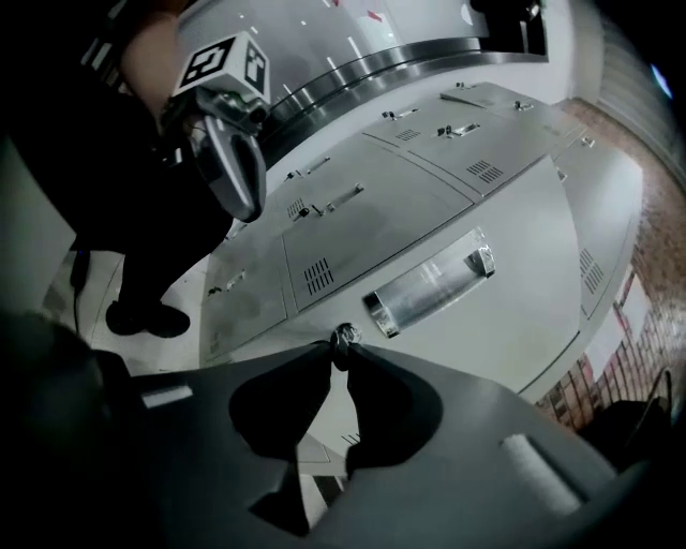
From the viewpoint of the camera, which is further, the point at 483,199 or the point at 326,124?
the point at 326,124

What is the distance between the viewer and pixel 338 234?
36.5 centimetres

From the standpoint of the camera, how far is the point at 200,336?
1.620 ft

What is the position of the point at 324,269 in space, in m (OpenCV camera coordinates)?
(-0.041, -0.005, 0.342)

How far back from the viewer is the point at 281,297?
0.37 meters

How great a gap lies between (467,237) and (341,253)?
24.3 centimetres

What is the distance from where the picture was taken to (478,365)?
0.17 m

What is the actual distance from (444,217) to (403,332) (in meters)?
0.22

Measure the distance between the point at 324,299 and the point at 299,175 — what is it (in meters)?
0.55

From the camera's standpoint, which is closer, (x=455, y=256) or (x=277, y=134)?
(x=455, y=256)

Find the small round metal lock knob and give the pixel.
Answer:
(344, 339)

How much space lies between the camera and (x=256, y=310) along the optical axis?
0.39 metres

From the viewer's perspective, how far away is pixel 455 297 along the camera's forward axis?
0.22 meters

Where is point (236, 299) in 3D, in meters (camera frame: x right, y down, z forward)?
(-0.339, 0.088, 0.454)

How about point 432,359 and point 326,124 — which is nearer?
point 432,359

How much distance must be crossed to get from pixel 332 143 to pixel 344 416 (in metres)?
0.86

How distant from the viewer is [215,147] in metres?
0.10

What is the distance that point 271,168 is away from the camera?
57.6 cm
